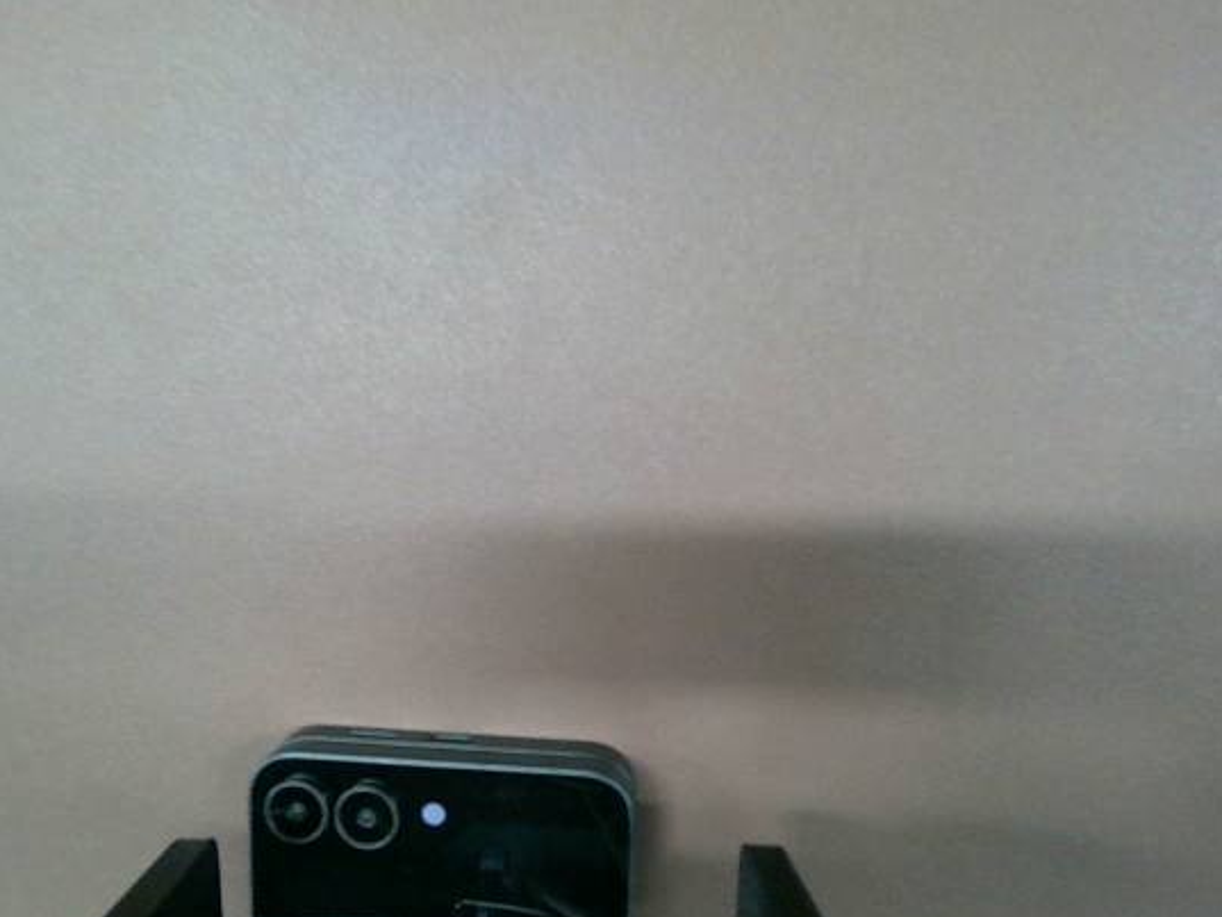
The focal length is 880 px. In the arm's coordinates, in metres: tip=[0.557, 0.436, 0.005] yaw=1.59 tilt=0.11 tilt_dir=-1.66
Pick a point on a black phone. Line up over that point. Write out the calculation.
Black phone: at (442, 909)
Where the gripper would land: (487, 865)
Offset right in the picture ≈ -0.008 m
Offset up in the picture ≈ -0.005 m
Picture right, in the arm's axes = (cos(yaw), sin(yaw)) = (cos(1.59), sin(1.59)) = (-0.019, 1.000)
Picture up, in the arm's axes = (-sin(yaw), cos(yaw)) = (-1.000, -0.019)
Move = offset right × picture right + offset up × picture up = -0.008 × (-0.019, 1.000) + (-0.005) × (-1.000, -0.019) = (0.005, -0.008) m
Goal = tip + move = (0.557, 0.436) + (0.005, -0.008) = (0.562, 0.428) m
Length of the move = √(0.005² + (-0.008)²) = 0.009 m
Already lined up (within 0.02 m)? 0.009 < 0.02, so yes
